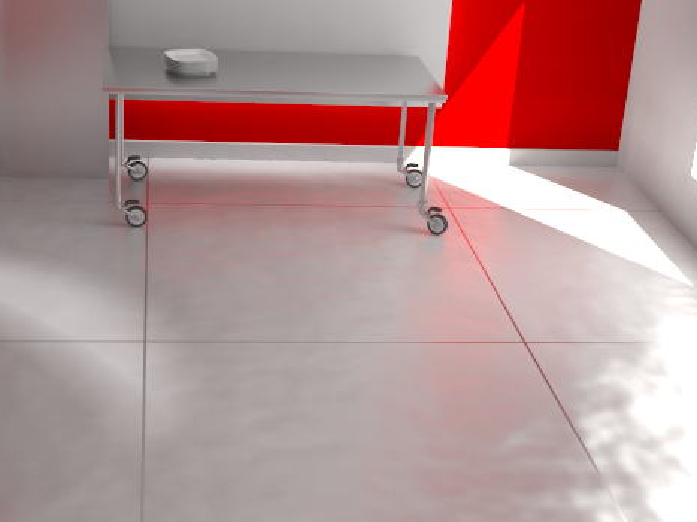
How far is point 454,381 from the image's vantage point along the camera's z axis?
4.94m

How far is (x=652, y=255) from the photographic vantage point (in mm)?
6241

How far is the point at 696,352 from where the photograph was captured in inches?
209

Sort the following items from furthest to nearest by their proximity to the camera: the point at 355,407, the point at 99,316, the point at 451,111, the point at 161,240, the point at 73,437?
the point at 451,111, the point at 161,240, the point at 99,316, the point at 355,407, the point at 73,437

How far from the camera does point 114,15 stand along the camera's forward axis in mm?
6454

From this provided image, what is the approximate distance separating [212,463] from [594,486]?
4.09 feet

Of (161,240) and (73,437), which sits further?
(161,240)

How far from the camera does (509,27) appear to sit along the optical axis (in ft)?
23.1

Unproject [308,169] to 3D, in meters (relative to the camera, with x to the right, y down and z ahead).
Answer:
(-0.22, -0.49, 7.05)

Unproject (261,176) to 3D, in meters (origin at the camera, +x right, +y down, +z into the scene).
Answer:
(-0.45, -0.44, 6.89)

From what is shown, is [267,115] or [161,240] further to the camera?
[267,115]

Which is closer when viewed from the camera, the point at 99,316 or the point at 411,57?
the point at 99,316

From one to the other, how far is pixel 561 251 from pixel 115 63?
2.27 m

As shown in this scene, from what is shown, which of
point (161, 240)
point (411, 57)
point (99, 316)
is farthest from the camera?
point (411, 57)

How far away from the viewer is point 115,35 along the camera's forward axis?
649cm

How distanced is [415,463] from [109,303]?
1.61 m

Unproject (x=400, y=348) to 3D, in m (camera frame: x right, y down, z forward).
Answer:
(0.20, 0.34, 5.16)

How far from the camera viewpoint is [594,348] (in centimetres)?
529

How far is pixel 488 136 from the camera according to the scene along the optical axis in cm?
729

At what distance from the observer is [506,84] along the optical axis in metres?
7.18

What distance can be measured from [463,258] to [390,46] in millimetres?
1296

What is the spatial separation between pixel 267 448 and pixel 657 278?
2359mm

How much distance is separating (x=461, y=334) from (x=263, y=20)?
213cm
